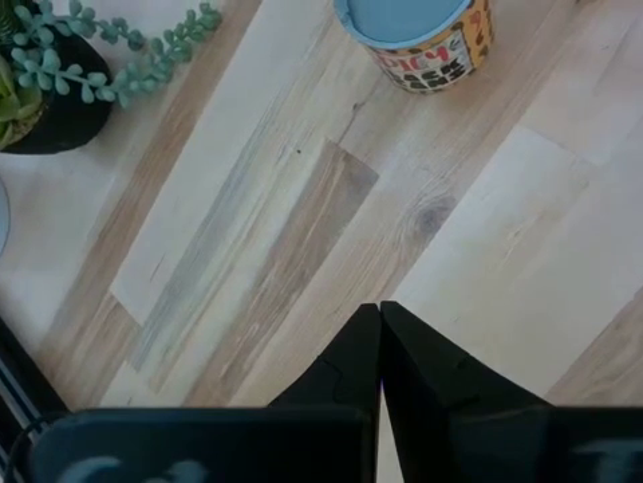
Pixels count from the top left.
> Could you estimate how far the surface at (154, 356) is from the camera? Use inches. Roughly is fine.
About 12 in.
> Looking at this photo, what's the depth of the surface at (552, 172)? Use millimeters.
202 mm from the camera.
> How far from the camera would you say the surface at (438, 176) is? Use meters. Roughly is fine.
Its depth is about 0.23 m.
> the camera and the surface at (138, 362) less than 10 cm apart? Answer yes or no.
No.
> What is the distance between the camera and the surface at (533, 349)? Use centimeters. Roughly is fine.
I'd estimate 20 cm.
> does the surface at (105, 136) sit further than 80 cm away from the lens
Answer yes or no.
No.
